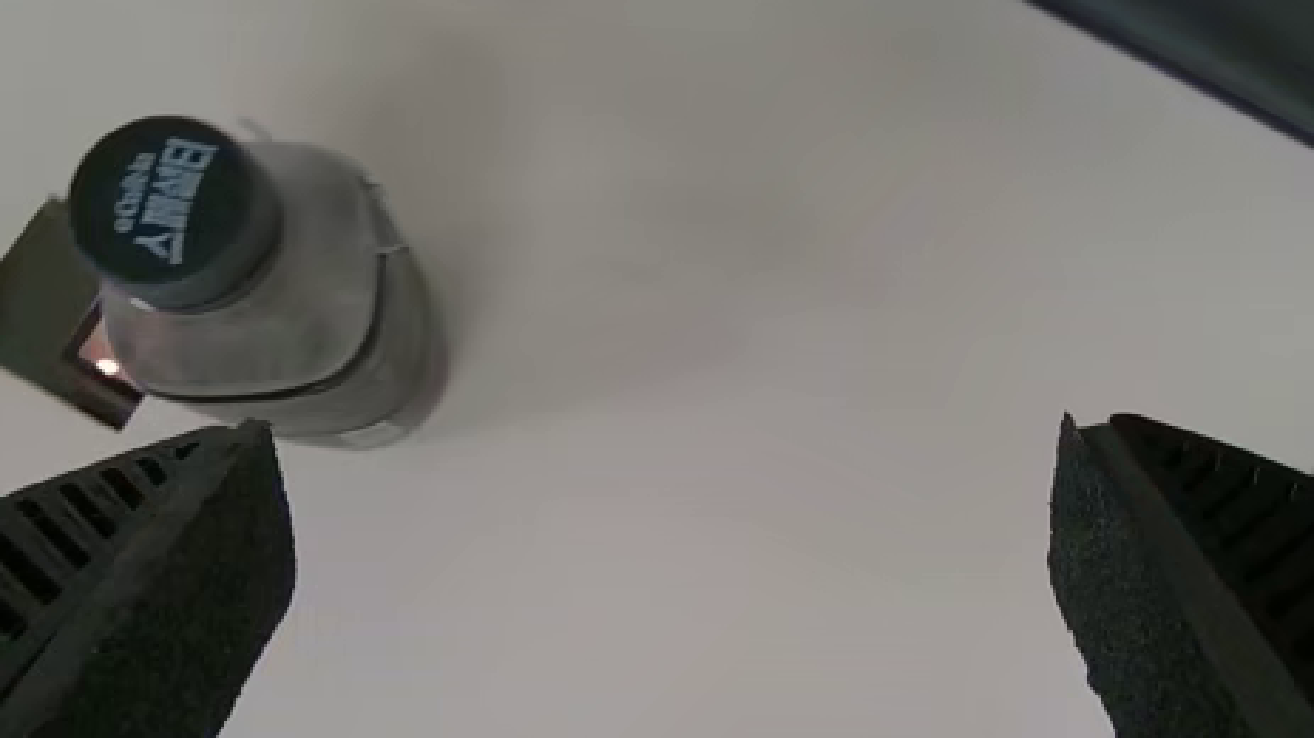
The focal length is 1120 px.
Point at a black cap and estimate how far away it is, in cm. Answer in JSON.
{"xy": [171, 208], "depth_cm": 23.2}
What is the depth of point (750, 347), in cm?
40.4
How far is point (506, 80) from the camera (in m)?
0.416
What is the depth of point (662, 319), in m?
0.403
